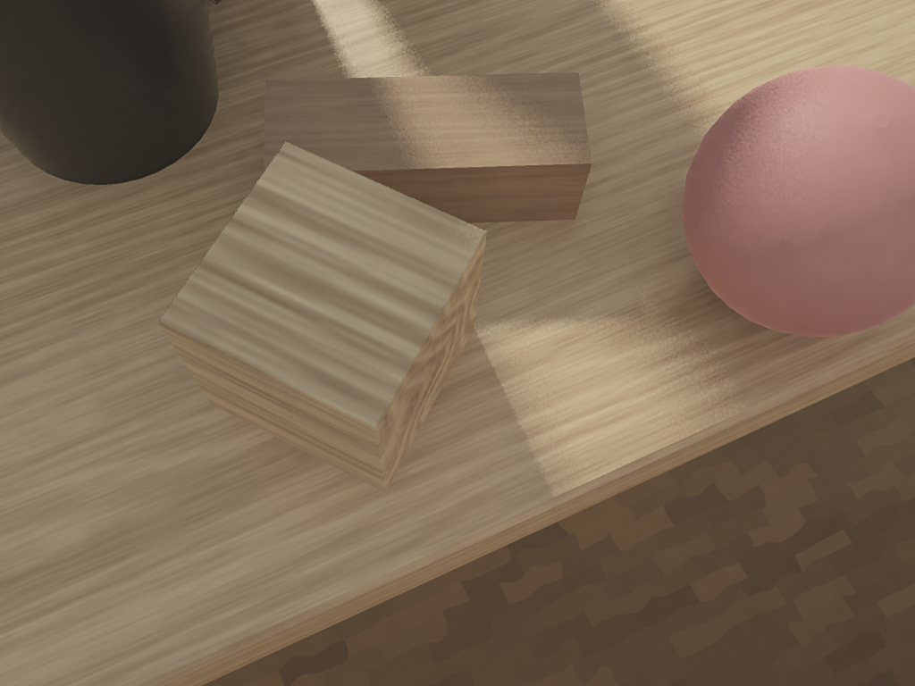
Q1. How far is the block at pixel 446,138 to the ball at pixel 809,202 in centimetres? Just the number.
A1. 9.2

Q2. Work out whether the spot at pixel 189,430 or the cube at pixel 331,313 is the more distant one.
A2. spot at pixel 189,430

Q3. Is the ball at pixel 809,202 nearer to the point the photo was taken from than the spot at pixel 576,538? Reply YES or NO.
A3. YES

